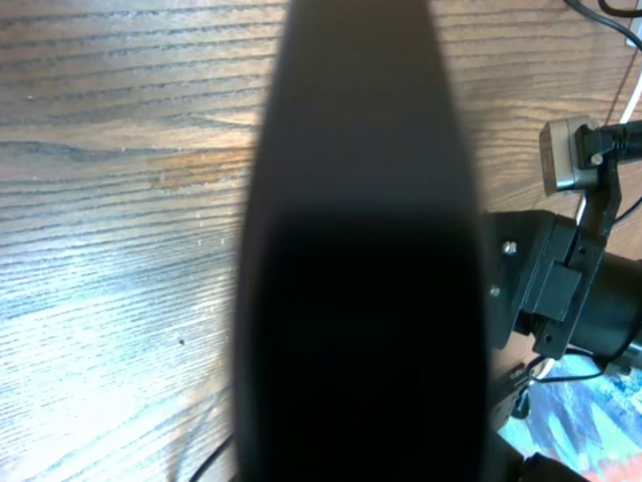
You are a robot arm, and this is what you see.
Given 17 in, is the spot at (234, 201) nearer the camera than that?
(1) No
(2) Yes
(2)
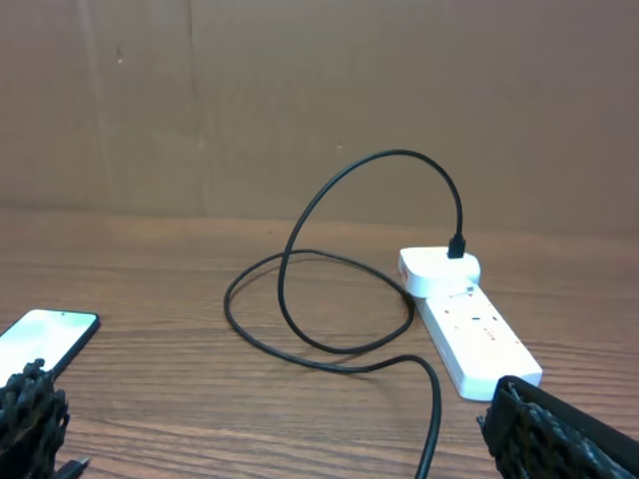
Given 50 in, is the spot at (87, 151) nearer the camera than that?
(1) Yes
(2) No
(1)
